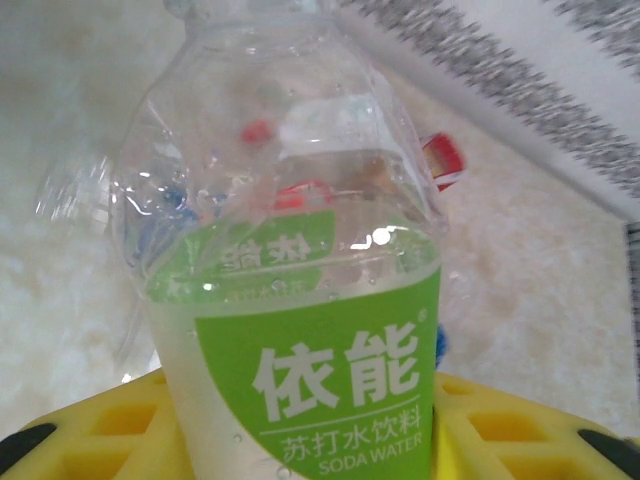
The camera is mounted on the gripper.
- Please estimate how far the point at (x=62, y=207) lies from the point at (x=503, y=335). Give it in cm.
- 50.6cm
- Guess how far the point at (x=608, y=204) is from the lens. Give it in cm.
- 70.1cm
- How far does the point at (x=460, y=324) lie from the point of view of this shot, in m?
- 0.474m
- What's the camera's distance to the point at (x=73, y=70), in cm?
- 35.3cm
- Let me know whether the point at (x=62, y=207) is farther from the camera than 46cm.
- No
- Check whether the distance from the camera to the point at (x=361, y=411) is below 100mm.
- Yes
